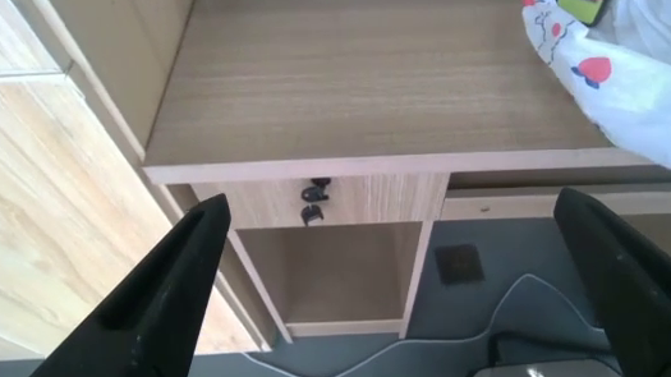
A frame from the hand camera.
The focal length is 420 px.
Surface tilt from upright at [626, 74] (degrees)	24
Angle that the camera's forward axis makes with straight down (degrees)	37
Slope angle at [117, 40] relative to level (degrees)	89
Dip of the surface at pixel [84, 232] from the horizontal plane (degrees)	90
